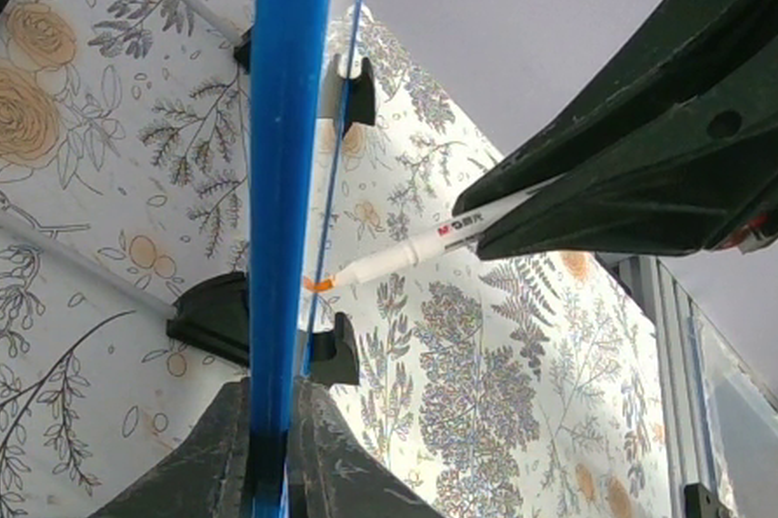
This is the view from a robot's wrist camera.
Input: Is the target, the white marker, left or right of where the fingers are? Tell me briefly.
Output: Right, I think.
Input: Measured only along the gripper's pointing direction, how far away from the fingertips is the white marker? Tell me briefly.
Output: About 3.7 inches.
